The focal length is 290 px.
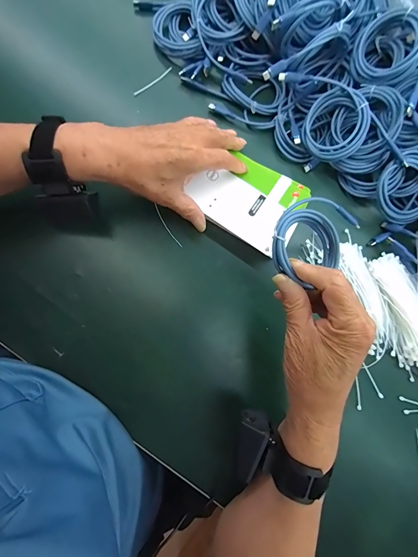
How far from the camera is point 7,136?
0.28m

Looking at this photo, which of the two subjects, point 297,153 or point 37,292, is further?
point 297,153

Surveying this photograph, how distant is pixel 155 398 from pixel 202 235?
0.21m

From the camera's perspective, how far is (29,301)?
0.35 m

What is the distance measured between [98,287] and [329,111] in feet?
1.24

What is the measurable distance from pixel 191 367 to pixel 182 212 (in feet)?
0.65

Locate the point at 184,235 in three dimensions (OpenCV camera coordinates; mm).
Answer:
(-31, -55, 375)

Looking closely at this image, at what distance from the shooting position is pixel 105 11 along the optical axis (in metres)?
0.63

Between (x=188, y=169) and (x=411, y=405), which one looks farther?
(x=411, y=405)

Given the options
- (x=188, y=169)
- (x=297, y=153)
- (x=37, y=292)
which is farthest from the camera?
(x=297, y=153)

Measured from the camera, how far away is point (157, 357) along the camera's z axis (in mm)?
383

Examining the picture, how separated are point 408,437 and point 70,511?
379mm

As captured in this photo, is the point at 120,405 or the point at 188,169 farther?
the point at 120,405

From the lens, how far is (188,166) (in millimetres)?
316

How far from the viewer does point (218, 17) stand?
398mm

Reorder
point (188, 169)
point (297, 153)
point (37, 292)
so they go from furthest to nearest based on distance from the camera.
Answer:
point (297, 153)
point (37, 292)
point (188, 169)

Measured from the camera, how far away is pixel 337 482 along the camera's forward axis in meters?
0.36

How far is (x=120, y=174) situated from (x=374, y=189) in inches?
12.58

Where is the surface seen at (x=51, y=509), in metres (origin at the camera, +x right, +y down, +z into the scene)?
(-0.108, 0.158, 0.201)

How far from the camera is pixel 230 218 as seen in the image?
0.37 metres

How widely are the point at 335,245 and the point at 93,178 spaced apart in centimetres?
25.0

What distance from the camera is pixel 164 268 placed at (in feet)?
1.25

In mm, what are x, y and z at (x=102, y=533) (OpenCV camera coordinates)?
(-82, 196, 225)
